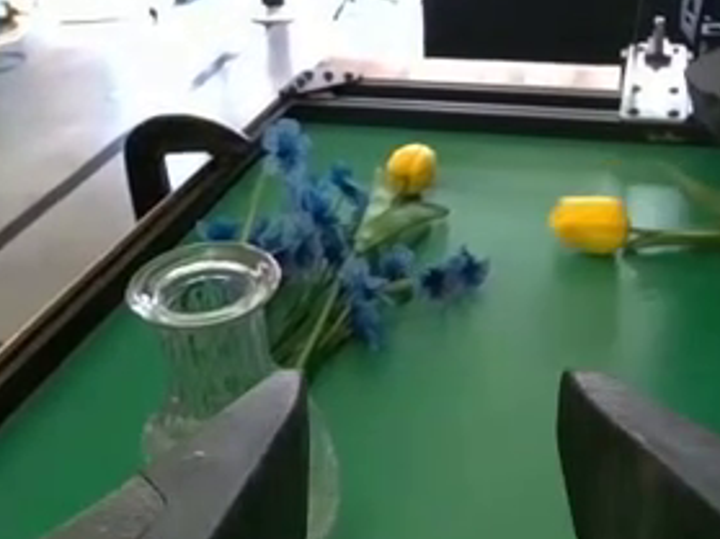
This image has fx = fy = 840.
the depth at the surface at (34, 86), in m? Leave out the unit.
3.456
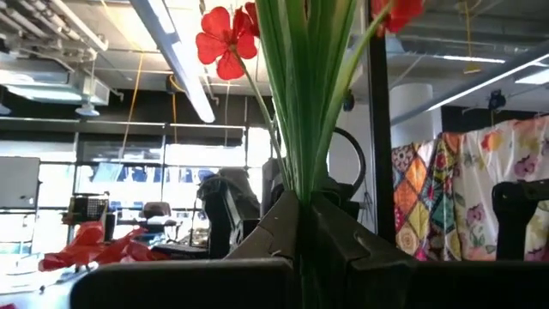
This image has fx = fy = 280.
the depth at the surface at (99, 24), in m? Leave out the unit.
2.929
